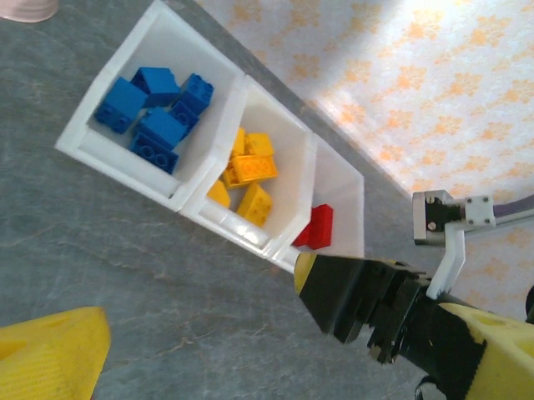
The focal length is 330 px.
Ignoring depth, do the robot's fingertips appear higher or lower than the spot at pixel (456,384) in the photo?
Higher.

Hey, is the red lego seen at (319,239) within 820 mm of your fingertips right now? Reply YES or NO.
YES.

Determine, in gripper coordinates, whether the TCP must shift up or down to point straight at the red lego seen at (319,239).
down

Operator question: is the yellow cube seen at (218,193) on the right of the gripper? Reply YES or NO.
NO.

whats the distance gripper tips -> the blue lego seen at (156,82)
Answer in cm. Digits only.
32.9

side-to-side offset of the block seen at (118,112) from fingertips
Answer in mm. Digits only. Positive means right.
-144

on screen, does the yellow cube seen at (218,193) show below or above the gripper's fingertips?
Above.

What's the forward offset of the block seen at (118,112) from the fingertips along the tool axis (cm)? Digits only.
24.8

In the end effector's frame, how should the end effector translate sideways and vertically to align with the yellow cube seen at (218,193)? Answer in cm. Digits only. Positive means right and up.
[-5.4, -7.7]

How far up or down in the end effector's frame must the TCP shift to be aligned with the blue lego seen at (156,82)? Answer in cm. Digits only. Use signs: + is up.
3.3

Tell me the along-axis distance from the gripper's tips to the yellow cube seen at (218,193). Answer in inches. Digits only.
10.1

